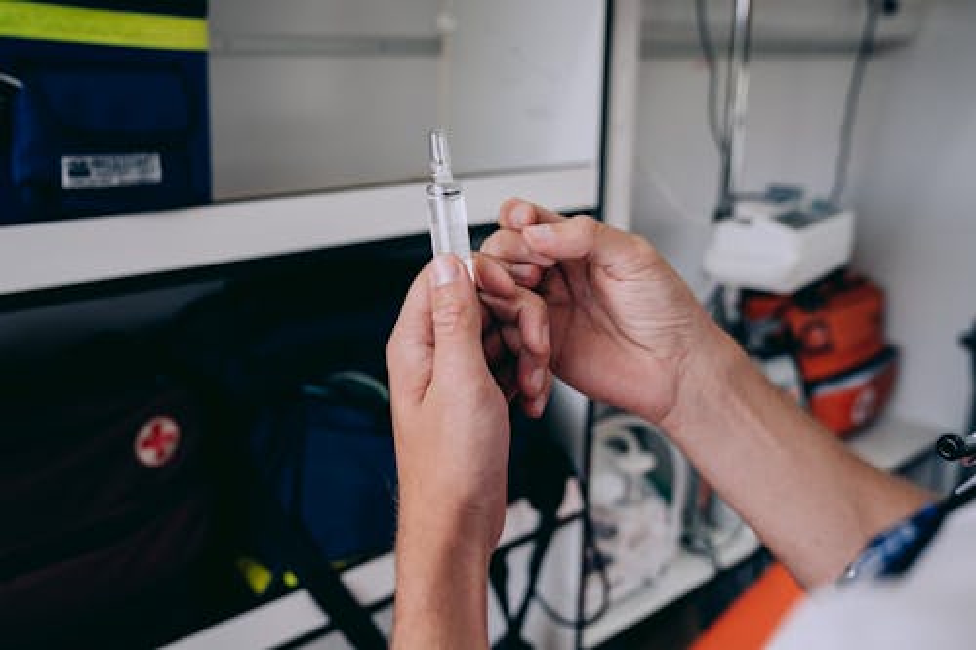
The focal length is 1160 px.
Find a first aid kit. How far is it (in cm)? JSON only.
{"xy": [830, 346], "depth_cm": 244.1}
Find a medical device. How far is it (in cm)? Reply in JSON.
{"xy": [779, 244], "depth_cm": 207.3}
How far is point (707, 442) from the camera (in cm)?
147.0
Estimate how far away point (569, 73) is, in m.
1.73
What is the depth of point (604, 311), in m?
1.45
